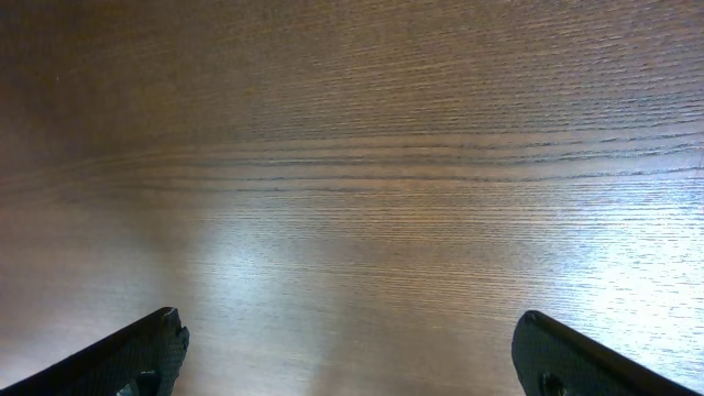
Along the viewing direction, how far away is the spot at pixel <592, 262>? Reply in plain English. The spot at pixel <592, 262> has a depth from the camera of 0.213 m.
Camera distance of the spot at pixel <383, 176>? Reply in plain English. From the lens, the spot at pixel <383, 176> is about 0.230 m away.
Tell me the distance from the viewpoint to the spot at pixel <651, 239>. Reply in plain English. The spot at pixel <651, 239> lies at roughly 0.197 m from the camera.
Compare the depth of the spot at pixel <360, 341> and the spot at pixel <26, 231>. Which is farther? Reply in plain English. In this photo, of the spot at pixel <360, 341> and the spot at pixel <26, 231>, the more distant one is the spot at pixel <26, 231>.
